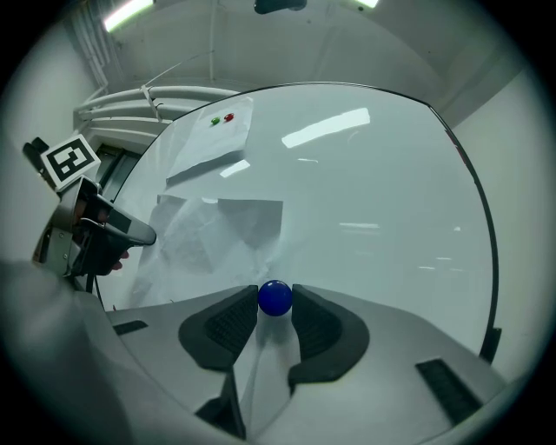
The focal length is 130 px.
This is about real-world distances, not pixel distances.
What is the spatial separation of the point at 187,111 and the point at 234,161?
1.222 m

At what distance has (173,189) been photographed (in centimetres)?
22.2

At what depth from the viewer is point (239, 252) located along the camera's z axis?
0.134 meters

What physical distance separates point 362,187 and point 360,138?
0.099 m

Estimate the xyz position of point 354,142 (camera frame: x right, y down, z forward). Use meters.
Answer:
(0.116, -0.116, 0.165)

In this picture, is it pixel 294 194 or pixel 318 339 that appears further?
pixel 294 194

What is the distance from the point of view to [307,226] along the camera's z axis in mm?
130

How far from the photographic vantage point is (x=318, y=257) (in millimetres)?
117

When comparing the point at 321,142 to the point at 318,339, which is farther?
the point at 321,142

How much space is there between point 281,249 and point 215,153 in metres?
0.210

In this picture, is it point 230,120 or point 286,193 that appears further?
point 230,120

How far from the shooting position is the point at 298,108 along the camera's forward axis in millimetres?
238

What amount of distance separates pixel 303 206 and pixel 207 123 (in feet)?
1.345

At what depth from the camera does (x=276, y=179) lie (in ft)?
0.546

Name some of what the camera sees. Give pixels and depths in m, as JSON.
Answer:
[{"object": "round blue magnet", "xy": [275, 298], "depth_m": 0.098}]

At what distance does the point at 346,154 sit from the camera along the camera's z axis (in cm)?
16.0

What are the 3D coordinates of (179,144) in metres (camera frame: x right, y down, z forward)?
(-0.303, -0.232, 0.316)

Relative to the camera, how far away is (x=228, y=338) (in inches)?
2.45
